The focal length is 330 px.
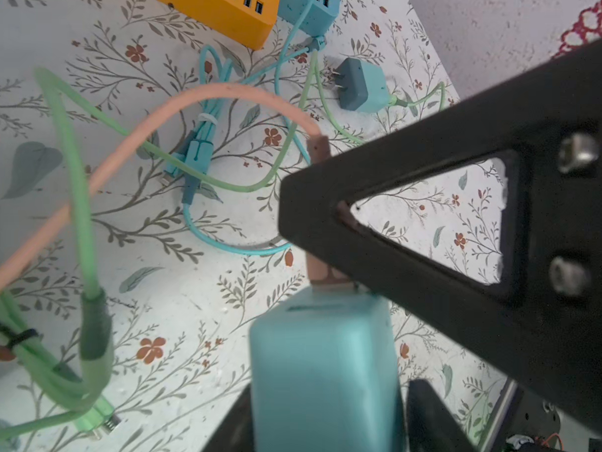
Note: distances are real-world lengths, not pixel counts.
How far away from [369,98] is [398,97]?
2.60 inches

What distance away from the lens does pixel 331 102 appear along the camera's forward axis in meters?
0.309

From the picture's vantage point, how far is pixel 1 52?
8.12 inches

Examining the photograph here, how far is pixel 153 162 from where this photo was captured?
8.99 inches

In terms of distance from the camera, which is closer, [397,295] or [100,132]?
[397,295]

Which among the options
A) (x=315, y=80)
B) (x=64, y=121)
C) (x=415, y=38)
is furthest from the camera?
(x=415, y=38)

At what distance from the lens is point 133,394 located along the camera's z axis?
19.7 centimetres

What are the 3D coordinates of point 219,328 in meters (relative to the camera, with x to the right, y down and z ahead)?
(-0.049, 0.060, 0.223)

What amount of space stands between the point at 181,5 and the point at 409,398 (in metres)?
0.282

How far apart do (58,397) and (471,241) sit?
0.358 m

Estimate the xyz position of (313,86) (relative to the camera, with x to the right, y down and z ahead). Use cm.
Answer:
(1.2, -12.1, 30.3)

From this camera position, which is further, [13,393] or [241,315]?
[241,315]

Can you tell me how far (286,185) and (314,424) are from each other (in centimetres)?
5.0

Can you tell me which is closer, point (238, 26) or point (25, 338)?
point (25, 338)

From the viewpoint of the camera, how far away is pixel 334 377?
2.67 inches

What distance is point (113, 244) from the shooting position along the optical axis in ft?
0.685

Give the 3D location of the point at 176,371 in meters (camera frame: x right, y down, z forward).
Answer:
(-0.069, 0.077, 0.208)

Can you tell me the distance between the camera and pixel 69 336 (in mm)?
191

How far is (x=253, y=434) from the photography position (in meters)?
0.081

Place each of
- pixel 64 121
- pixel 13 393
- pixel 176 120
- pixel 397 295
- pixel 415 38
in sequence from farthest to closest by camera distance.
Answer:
1. pixel 415 38
2. pixel 176 120
3. pixel 64 121
4. pixel 13 393
5. pixel 397 295

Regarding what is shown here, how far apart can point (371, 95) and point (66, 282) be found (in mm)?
262

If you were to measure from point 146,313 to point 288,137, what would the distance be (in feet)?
0.508

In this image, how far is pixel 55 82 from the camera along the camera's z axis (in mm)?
215
